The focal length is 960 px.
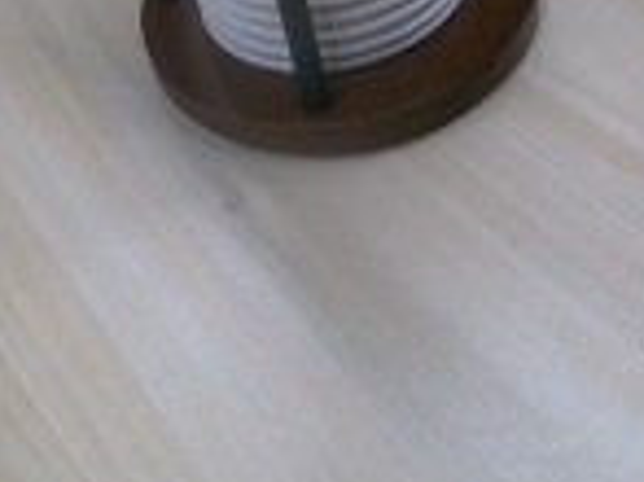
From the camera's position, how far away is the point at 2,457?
0.202 metres

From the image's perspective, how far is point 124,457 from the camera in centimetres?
19.9

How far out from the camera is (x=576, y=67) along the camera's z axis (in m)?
0.239

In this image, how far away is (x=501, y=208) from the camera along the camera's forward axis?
21.9cm

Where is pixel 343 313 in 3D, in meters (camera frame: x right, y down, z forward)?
(0.004, 0.015, 0.210)

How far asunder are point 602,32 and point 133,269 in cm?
13.1

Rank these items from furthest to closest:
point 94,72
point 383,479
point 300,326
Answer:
point 94,72, point 300,326, point 383,479

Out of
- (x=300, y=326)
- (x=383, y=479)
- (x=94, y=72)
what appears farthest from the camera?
(x=94, y=72)

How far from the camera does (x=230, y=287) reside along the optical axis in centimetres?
21.8

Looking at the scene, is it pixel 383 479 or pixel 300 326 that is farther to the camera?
pixel 300 326

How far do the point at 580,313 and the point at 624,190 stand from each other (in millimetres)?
33

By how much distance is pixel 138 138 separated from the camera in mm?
248

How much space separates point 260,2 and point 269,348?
7.9cm

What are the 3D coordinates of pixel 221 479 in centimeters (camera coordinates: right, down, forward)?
(-2.0, 4.7, 19.4)

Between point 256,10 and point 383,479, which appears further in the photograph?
point 256,10

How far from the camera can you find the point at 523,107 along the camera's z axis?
23.4 centimetres

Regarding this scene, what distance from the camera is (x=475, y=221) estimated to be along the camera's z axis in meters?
0.218

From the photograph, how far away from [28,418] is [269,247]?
65 mm

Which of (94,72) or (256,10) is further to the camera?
(94,72)

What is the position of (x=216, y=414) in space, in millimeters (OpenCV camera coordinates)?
(-22, 35, 202)

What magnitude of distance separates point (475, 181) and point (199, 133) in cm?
7.1

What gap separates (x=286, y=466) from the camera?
0.194 metres
